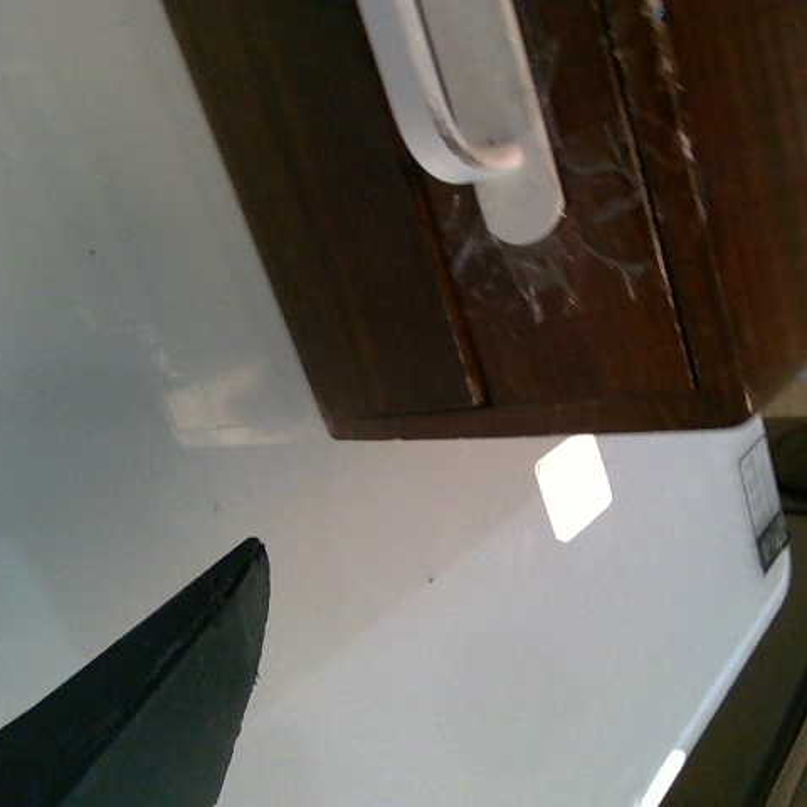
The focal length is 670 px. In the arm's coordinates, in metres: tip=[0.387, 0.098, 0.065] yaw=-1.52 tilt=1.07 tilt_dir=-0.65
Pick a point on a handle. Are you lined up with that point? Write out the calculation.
Handle: pixel (449, 58)
Spot straight below the gripper: (34, 547)
Error right in the picture ~ 0.031 m
Error up in the picture ~ 0.136 m
Picture right, in the arm's axes = (cos(yaw), sin(yaw)) = (cos(-1.52), sin(-1.52)) = (0.051, -0.999)
Picture up, in the arm's axes = (-sin(yaw), cos(yaw)) = (0.999, 0.051)
Move = error right * picture right + error up * picture up = 0.031 * (0.051, -0.999) + 0.136 * (0.999, 0.051) = (0.137, -0.024) m
New position = tip + move = (0.387, 0.098) + (0.137, -0.024) = (0.524, 0.074) m
Distance to move = sqrt(0.137**2 + (-0.024)**2) = 0.139 m
Lined up (within 0.02 m)? 0.139 >= 0.02, so no
